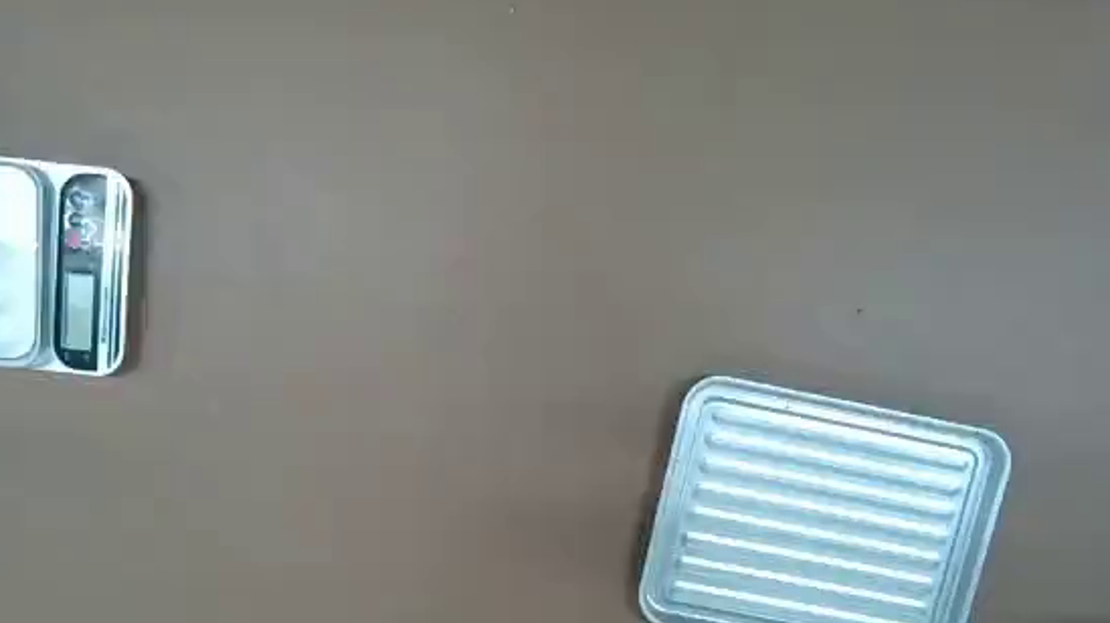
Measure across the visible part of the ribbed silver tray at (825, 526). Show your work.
True size ≈ 25.6 cm
Opposite edges: (663, 495), (983, 562)
Apparent size = √((983 − 663)² + (562 − 495)²) = 327 px
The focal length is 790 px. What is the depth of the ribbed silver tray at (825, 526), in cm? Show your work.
Depth = focal length × true size ÷ apparent size = 790 × 25.6 ÷ 327 = 61.8 cm
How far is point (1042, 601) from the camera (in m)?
0.617
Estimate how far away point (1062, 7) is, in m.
0.561
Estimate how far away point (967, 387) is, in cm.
59.6
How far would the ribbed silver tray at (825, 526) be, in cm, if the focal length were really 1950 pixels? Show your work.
Depth = focal length × true size ÷ apparent size = 1950 × 25.6 ÷ 327 = 152.7 cm
